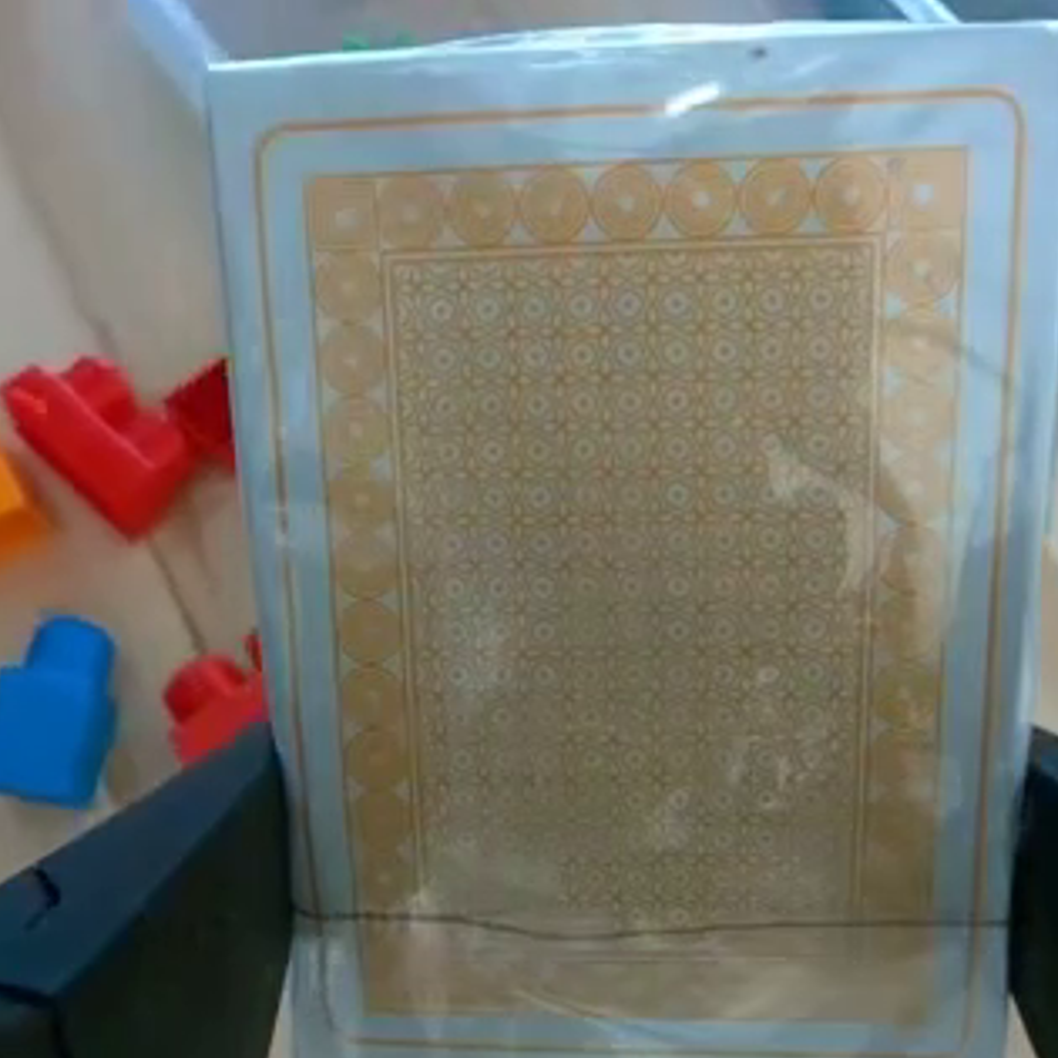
To get the blue block near column 45, row 730 more centred, should the arm rotate the camera a bit left?
yes
Scanning this photo from top to bottom, which of the red block near column 112, row 445 or the blue block near column 45, row 730 do you reach last?
the blue block
Suppose a robot must pull the blue block near column 45, row 730, not push it, so it lines up with the image centre. Which side of the blue block near column 45, row 730 should the gripper hold, left or right?
right
When handing tools across in bottom-to-top image order, which of the red block near column 112, row 445 or the blue block near column 45, row 730 passes over first?
the blue block
From which side should air be blown at the red block near column 112, row 445 to move it toward the photo's middle, left or right?
left
